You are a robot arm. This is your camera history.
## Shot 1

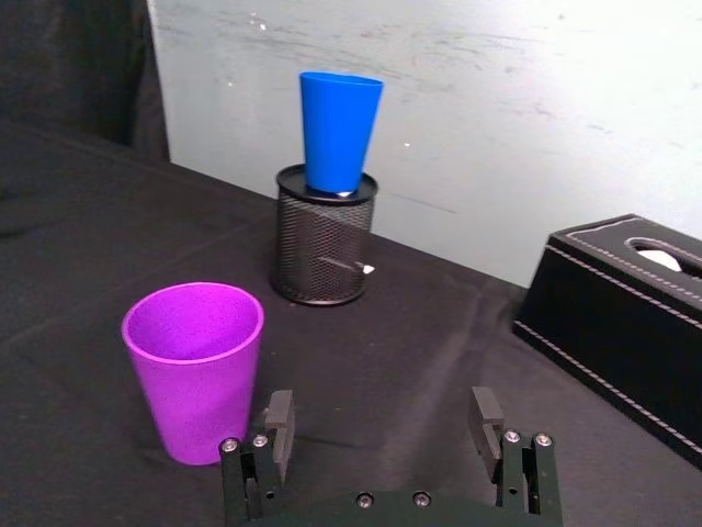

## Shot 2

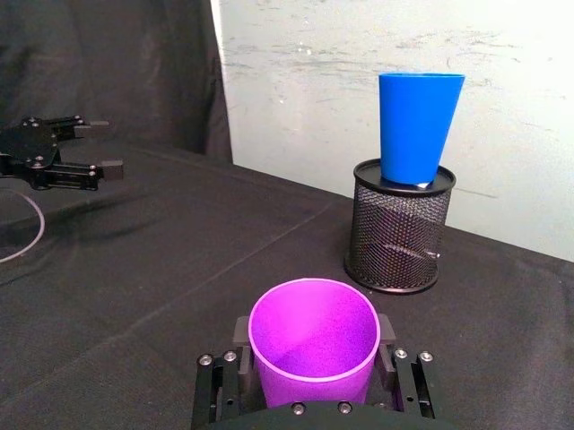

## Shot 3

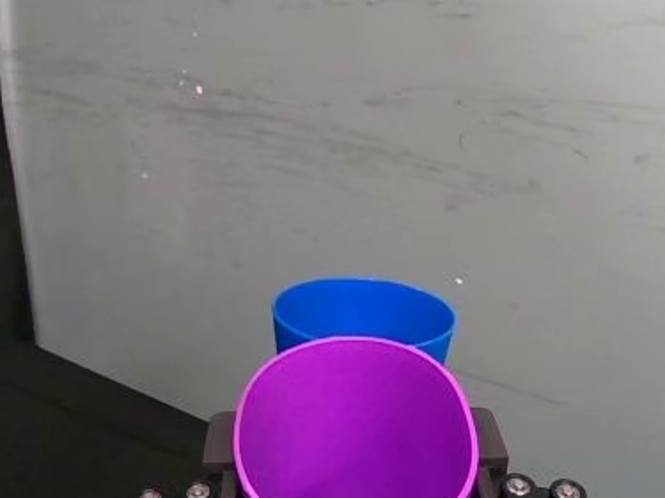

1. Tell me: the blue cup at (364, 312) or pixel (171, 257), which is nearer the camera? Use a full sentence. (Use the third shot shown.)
Of the blue cup at (364, 312) and pixel (171, 257), the one in front from the camera's view is the blue cup at (364, 312).
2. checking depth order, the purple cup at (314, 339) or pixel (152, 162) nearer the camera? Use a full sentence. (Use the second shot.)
Of the purple cup at (314, 339) and pixel (152, 162), the one in front from the camera's view is the purple cup at (314, 339).
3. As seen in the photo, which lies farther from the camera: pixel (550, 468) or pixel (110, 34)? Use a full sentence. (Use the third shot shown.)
Of pixel (550, 468) and pixel (110, 34), the one sitting further away is pixel (110, 34).
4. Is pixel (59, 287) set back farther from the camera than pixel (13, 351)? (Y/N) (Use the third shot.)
Y
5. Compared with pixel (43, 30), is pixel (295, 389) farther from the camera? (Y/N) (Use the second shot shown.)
N
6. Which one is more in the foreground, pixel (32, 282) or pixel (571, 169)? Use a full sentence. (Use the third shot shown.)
Looking at pixel (32, 282) and pixel (571, 169), the camera sits closer to pixel (571, 169).
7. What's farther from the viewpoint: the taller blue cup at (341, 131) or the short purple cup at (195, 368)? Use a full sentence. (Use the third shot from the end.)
Seen from the camera, of the taller blue cup at (341, 131) and the short purple cup at (195, 368) the further one is the taller blue cup.
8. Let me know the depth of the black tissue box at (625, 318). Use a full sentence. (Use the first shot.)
The camera sees the black tissue box at (625, 318) at a depth of 0.290 metres.
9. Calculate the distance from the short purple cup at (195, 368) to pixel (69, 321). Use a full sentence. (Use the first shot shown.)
Measured in 3D, the distance from the short purple cup at (195, 368) to pixel (69, 321) is 0.196 metres.
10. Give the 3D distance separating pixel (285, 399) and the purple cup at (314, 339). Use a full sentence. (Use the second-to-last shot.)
Measured point to point, pixel (285, 399) and the purple cup at (314, 339) are 0.042 metres apart.
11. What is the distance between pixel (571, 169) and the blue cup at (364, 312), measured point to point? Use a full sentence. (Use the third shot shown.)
The straight-line distance between pixel (571, 169) and the blue cup at (364, 312) is 0.369 metres.
